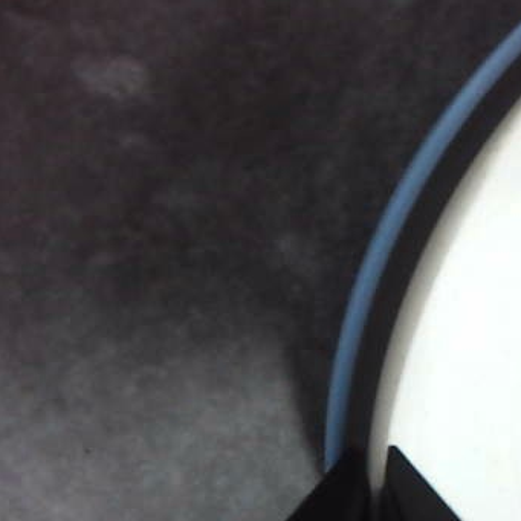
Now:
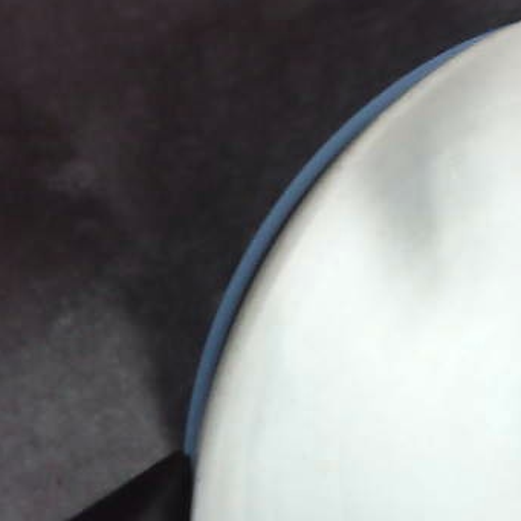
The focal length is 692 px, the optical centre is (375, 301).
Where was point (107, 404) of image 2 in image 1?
[147, 361]
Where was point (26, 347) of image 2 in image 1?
[54, 287]
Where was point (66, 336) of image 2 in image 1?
[102, 277]
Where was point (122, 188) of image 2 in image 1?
[179, 97]
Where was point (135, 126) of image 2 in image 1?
[198, 17]
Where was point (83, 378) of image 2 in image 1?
[120, 328]
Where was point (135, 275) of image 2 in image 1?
[188, 207]
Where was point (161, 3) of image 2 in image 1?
out of view
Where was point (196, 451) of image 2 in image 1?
moved
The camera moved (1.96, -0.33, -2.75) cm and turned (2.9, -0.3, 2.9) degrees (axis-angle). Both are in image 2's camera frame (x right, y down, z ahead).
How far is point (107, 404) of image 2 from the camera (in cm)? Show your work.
In image 1: (147, 361)
Lens distortion: small
Corrected for the turn = (147, 361) rotated by (-2.9, 0.3, -2.9) degrees = (154, 408)
Parallax in x = 154 - 107 = 47 px
Pixels from centre = 154 - 375 = -221 px
Depth = (focal length × move right - pixels from centre × move ahead) / parallax = (692 × 1.96 - (-221) × (-2.75)) / 47 = (1356.32 - 607.75) / 47 = 748.57 / 47 = 15.9 cm
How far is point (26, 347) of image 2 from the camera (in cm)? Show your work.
In image 1: (54, 287)
Lens distortion: small
Corrected for the turn = (54, 287) rotated by (-2.9, 0.3, -2.9) degrees = (59, 338)
Parallax in x = 59 - 26 = 33 px
Pixels from centre = 59 - 375 = -316 px
Depth = (focal length × move right - pixels from centre × move ahead) / parallax = (692 × 1.96 - (-316) × (-2.75)) / 33 = (1356.32 - 869) / 33 = 487.32 / 33 = 14.8 cm
